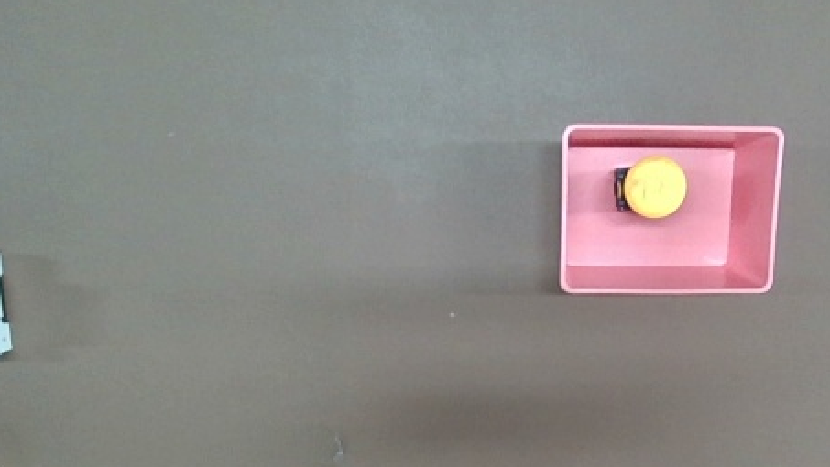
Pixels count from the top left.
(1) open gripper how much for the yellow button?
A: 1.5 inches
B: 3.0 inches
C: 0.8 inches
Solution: A
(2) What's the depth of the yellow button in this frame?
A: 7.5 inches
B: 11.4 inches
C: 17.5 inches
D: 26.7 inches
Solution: C
